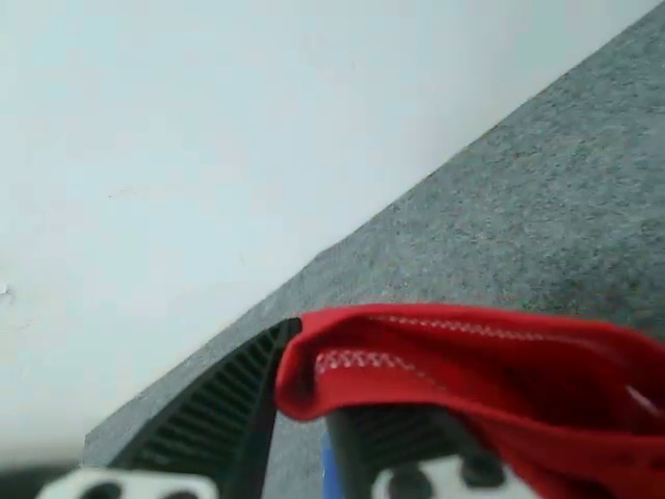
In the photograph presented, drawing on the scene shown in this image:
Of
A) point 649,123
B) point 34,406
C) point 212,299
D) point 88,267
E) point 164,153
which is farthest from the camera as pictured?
point 34,406

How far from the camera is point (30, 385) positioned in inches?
21.14

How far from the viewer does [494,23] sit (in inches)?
14.84

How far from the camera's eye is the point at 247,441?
0.294 feet

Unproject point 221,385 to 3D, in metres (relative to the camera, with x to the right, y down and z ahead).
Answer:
(-0.024, 0.029, 0.102)

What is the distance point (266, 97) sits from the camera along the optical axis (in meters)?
0.38

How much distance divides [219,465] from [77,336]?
0.49m

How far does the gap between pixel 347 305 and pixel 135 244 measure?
0.21 metres

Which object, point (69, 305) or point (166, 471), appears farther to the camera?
point (69, 305)

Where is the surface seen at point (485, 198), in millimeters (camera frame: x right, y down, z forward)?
(127, -43, 385)

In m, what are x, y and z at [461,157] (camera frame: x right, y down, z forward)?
(0.119, -0.085, 0.429)

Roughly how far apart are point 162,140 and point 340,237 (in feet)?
0.62

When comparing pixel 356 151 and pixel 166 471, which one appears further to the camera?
pixel 356 151

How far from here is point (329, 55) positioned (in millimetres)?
371

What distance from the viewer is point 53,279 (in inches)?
17.75

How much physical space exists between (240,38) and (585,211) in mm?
277

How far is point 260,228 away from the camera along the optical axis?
45.9cm

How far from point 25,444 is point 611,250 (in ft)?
2.29

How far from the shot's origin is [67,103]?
0.36 m

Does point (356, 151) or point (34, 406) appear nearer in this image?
point (356, 151)

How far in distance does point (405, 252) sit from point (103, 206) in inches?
10.63

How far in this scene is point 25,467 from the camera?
0.64 m

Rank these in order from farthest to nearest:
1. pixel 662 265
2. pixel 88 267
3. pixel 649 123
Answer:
pixel 88 267, pixel 649 123, pixel 662 265
